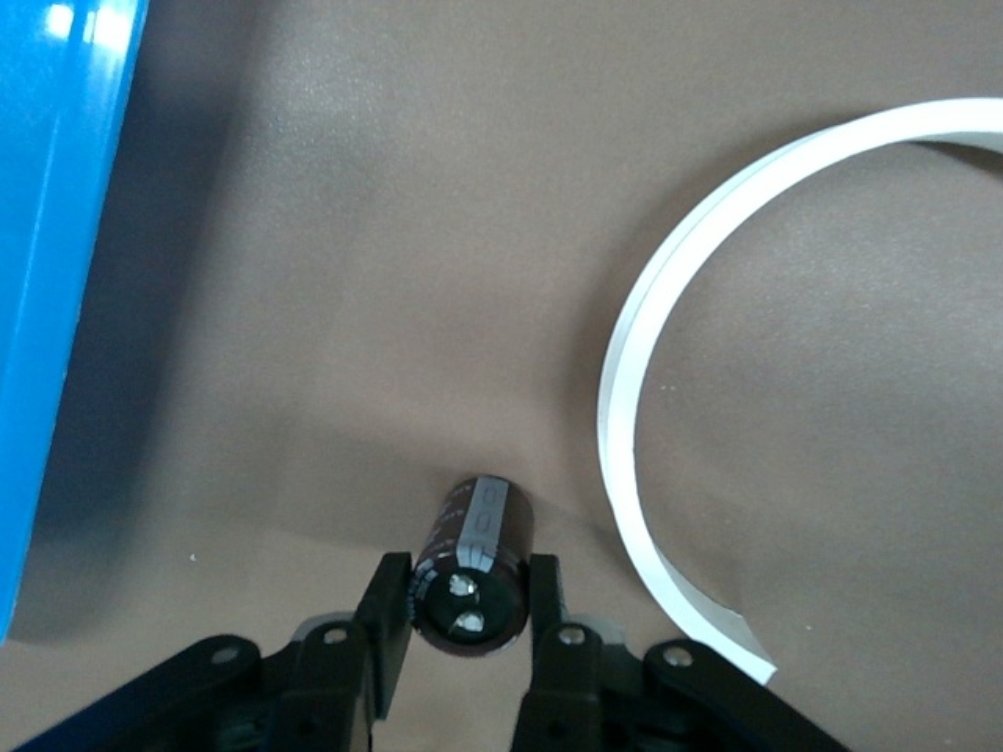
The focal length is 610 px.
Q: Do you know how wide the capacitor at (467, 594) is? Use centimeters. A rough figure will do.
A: 3cm
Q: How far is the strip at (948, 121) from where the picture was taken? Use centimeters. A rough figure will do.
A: 13cm
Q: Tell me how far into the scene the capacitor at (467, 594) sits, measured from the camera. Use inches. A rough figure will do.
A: 6in
